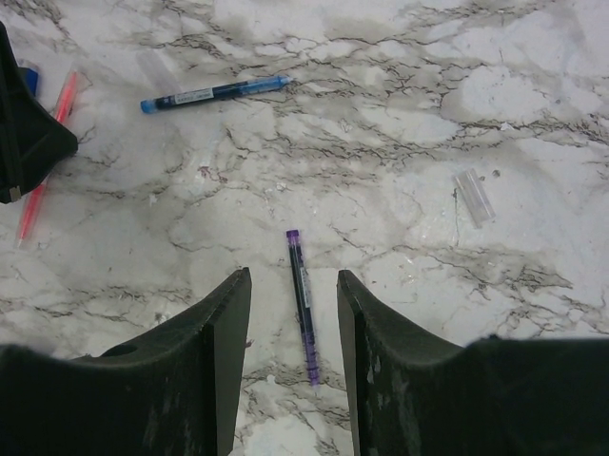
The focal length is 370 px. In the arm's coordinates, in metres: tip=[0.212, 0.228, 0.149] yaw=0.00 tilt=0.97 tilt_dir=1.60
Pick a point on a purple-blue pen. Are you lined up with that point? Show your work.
Purple-blue pen: at (299, 273)
Spot straight below the gripper: (309, 274)
Gap right in the image ≈ -0.008 m
Gap up in the image ≈ 0.001 m
Image right, in the arm's axes = (cos(yaw), sin(yaw)) = (cos(0.00), sin(0.00)) = (1.000, 0.000)
Image up, in the arm's axes = (-sin(yaw), cos(yaw)) = (0.000, 1.000)
Move = gap right · image right + gap up · image up = -0.008 · (1.000, 0.000) + 0.001 · (0.000, 1.000) = (-0.008, 0.001) m
Target = tip + move = (0.212, 0.228) + (-0.008, 0.001) = (0.204, 0.229) m
Length of the move = √((-0.008)² + 0.001²) = 0.008 m
Lined up (within 0.02 m)? 0.008 < 0.02, so yes
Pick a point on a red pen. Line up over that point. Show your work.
Red pen: at (64, 104)
Spot straight below the gripper: (309, 274)
Gap right in the image ≈ -0.197 m
Gap up in the image ≈ 0.138 m
Image right, in the arm's axes = (cos(yaw), sin(yaw)) = (cos(0.00), sin(0.00)) = (1.000, 0.000)
Image up, in the arm's axes = (-sin(yaw), cos(yaw)) = (0.000, 1.000)
Move = gap right · image right + gap up · image up = -0.197 · (1.000, 0.000) + 0.138 · (0.000, 1.000) = (-0.197, 0.138) m
Target = tip + move = (0.212, 0.228) + (-0.197, 0.138) = (0.015, 0.366) m
Length of the move = √((-0.197)² + 0.138²) = 0.241 m
Lined up before the move (within 0.02 m)? 0.241 ≥ 0.02, so no
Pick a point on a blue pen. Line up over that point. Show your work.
Blue pen: at (257, 85)
Spot straight below the gripper: (309, 274)
Gap right in the image ≈ -0.038 m
Gap up in the image ≈ 0.145 m
Image right, in the arm's axes = (cos(yaw), sin(yaw)) = (cos(0.00), sin(0.00)) = (1.000, 0.000)
Image up, in the arm's axes = (-sin(yaw), cos(yaw)) = (0.000, 1.000)
Move = gap right · image right + gap up · image up = -0.038 · (1.000, 0.000) + 0.145 · (0.000, 1.000) = (-0.038, 0.145) m
Target = tip + move = (0.212, 0.228) + (-0.038, 0.145) = (0.174, 0.373) m
Length of the move = √((-0.038)² + 0.145²) = 0.150 m
Lined up before the move (within 0.02 m)? 0.150 ≥ 0.02, so no
